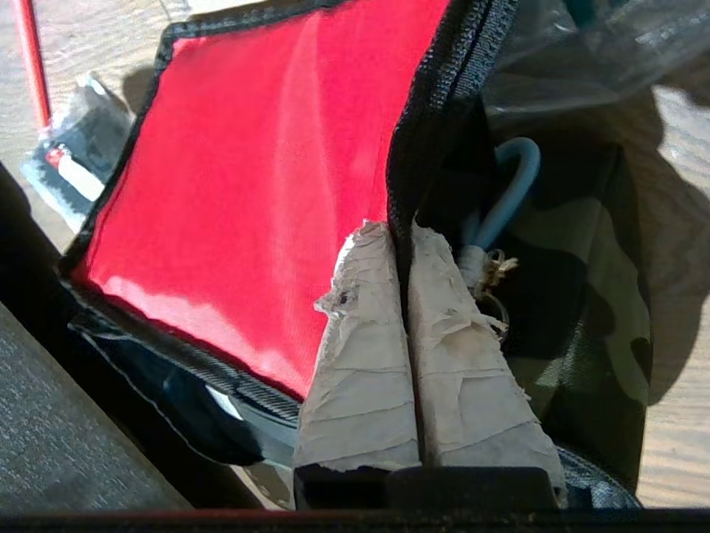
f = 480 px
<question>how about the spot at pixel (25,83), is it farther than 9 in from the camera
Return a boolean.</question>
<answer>true</answer>
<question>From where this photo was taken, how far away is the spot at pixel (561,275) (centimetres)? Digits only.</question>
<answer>19.8</answer>
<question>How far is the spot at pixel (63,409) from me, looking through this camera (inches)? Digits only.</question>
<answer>27.0</answer>
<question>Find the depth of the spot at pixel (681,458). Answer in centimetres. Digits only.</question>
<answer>37.2</answer>
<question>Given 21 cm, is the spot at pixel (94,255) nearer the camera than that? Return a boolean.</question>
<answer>false</answer>
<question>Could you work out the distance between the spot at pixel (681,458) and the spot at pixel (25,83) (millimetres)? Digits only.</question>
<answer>667</answer>
